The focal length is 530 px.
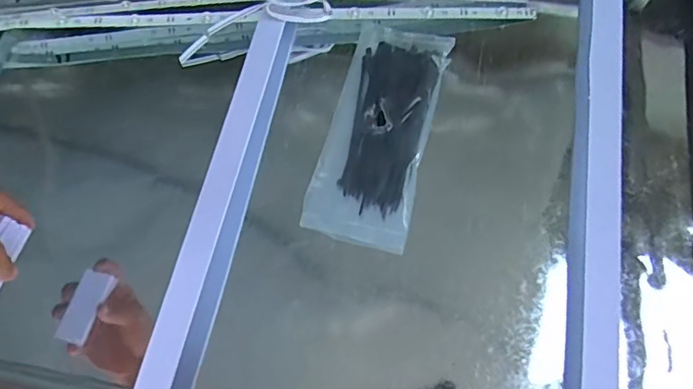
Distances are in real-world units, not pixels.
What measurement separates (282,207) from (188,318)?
0.125m

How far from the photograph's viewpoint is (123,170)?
1.525 meters

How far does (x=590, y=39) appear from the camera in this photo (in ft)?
1.631

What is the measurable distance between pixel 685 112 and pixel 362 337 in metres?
0.381

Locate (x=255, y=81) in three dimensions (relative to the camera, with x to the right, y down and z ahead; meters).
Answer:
(-0.089, -0.110, 0.516)

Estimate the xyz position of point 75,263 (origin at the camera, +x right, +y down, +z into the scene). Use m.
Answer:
(-0.799, 0.205, 1.562)

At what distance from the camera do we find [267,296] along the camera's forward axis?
0.463m

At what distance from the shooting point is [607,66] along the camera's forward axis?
482mm

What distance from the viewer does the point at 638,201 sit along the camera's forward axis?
0.466 meters

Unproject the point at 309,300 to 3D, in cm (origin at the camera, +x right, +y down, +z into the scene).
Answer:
(-3.3, 9.3, 46.6)

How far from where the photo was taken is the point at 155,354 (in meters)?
0.422

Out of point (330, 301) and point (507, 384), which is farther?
point (330, 301)

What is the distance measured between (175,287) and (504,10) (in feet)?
1.356

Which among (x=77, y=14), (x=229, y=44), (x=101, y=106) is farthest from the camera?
(x=101, y=106)

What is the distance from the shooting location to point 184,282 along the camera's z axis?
0.445 metres

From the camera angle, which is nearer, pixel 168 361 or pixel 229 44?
pixel 168 361

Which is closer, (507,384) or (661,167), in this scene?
(507,384)

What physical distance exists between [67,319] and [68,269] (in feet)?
3.858

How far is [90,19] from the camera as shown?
21.60 inches

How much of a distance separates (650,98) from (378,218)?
0.392 metres

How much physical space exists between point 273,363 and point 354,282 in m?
0.097

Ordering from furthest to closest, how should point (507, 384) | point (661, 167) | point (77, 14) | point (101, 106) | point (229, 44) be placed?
1. point (101, 106)
2. point (229, 44)
3. point (77, 14)
4. point (661, 167)
5. point (507, 384)

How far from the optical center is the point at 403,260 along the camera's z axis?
468mm
